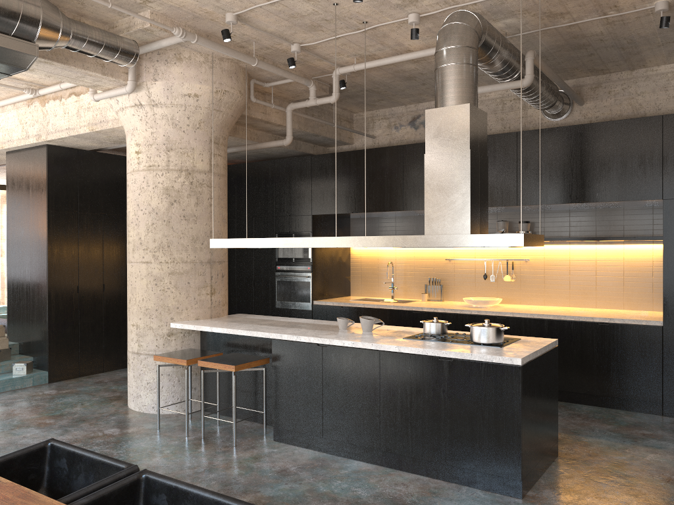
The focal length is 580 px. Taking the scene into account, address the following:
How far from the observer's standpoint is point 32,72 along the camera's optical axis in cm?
537

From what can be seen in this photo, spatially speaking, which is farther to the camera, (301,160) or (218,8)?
(301,160)

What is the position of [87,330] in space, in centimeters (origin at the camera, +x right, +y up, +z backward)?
(-333, -104, -780)

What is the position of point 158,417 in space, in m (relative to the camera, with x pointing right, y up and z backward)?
(-1.67, -1.55, -5.46)

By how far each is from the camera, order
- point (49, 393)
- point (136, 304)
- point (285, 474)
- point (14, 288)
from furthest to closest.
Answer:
point (14, 288) > point (49, 393) > point (136, 304) > point (285, 474)

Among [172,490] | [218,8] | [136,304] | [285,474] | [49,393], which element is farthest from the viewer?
[49,393]

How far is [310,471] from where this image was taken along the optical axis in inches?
174

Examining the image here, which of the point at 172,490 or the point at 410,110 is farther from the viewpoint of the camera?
the point at 410,110

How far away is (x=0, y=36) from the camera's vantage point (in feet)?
13.5

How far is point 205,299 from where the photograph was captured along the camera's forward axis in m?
6.14

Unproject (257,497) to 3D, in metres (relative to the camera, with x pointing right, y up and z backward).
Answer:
(-0.54, -1.66, -3.96)

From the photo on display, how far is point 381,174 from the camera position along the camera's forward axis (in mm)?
7640

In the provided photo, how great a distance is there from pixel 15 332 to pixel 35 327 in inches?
19.5

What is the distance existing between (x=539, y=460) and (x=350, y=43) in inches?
168

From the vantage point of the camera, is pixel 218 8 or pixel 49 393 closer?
pixel 218 8

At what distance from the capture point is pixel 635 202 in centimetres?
626

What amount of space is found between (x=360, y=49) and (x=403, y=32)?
24.8 inches

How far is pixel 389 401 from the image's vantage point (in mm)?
4460

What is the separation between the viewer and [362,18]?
532 centimetres

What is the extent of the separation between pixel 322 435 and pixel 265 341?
1.16 meters

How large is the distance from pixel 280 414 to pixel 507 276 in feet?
13.0

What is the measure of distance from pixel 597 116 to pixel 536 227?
152 centimetres

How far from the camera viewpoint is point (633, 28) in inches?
220
